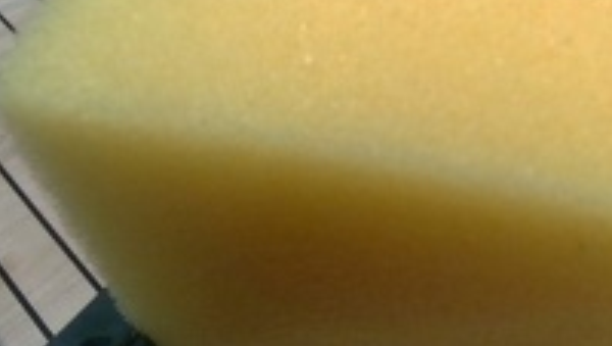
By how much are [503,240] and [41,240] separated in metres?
0.243

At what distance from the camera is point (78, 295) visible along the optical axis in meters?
0.237

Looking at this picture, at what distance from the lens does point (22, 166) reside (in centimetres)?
28.0

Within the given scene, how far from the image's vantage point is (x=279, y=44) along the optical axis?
38 mm

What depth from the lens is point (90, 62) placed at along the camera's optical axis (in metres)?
0.038

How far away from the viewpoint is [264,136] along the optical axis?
0.036 metres

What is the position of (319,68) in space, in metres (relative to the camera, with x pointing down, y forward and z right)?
(-0.006, 0.037, 0.001)

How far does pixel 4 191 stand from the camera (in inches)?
10.71

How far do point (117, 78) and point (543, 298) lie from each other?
29mm

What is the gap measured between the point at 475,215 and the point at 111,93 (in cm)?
2.1

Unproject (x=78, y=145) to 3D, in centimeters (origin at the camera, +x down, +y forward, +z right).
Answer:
(-0.1, 3.9, -1.2)

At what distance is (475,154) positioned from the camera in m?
0.034

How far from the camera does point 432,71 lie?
3.6 cm

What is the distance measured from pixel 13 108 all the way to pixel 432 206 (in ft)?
0.076

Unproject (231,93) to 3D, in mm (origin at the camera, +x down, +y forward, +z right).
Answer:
(-4, 37, -4)

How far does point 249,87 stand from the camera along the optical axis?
37mm
